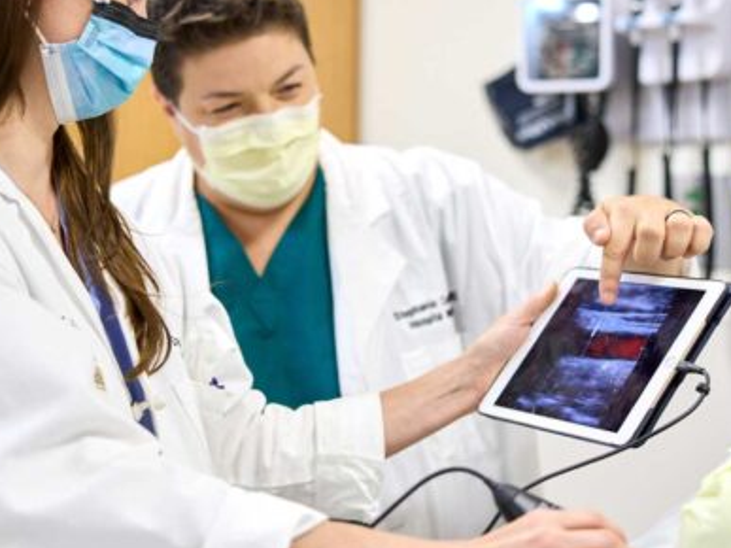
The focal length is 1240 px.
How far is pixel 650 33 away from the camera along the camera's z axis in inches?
92.8

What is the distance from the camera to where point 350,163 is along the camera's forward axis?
1953 mm

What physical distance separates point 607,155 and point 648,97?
0.15 metres

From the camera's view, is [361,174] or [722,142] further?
[722,142]

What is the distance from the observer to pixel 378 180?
1922 mm

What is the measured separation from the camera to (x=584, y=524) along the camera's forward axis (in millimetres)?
1023

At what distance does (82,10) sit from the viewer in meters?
1.22

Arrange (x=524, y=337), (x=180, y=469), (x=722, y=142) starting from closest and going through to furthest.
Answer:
1. (x=180, y=469)
2. (x=524, y=337)
3. (x=722, y=142)

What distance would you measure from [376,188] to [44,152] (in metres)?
0.73

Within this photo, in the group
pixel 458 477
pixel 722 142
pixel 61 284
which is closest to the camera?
pixel 61 284

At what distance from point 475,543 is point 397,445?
405 millimetres

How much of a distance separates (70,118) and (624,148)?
1.47 meters

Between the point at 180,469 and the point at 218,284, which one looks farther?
the point at 218,284

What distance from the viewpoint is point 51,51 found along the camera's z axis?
3.94 ft

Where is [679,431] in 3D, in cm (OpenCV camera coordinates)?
(61, 31, 239)

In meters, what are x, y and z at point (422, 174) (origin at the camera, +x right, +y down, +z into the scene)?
(0.09, -0.15, 1.92)

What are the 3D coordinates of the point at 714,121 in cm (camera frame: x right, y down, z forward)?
(66, -29, 233)

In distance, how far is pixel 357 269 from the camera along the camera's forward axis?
1833 millimetres

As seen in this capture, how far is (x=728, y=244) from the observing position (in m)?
2.34

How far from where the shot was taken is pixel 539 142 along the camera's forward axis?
2555 mm

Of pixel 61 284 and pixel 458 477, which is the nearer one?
pixel 61 284

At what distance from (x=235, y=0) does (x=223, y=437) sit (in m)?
0.63

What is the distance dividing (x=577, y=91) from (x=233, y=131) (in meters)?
0.90
